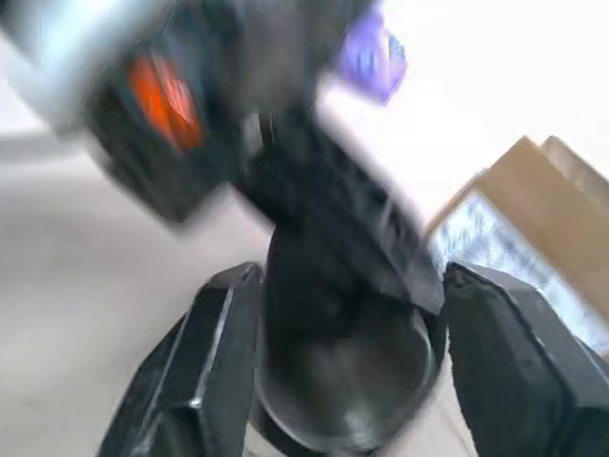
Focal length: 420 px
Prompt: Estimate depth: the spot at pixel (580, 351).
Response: approximately 6.0 centimetres

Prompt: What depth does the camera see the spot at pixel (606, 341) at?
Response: approximately 24.8 centimetres

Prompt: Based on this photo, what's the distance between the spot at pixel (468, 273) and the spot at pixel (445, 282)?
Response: approximately 1.2 centimetres

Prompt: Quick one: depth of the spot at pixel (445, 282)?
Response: approximately 9.6 centimetres

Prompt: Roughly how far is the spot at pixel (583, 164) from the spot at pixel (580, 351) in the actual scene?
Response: approximately 28.9 centimetres

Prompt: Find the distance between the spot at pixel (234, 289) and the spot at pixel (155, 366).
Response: approximately 1.9 centimetres

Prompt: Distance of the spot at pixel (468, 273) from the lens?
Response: approximately 8.5 centimetres

